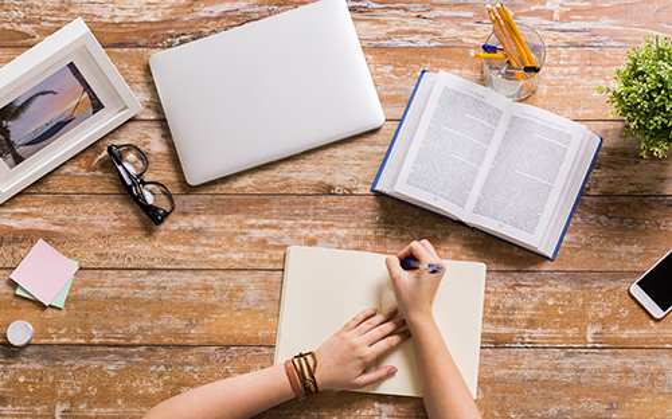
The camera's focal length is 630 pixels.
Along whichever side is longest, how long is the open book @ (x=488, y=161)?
0.288 metres
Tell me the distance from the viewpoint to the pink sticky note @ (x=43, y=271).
0.957 metres
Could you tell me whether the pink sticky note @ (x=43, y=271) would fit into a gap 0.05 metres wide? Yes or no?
no
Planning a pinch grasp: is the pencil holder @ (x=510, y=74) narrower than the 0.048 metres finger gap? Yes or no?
no
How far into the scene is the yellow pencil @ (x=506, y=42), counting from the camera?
0.903 metres
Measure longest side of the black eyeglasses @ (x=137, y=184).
0.134 metres
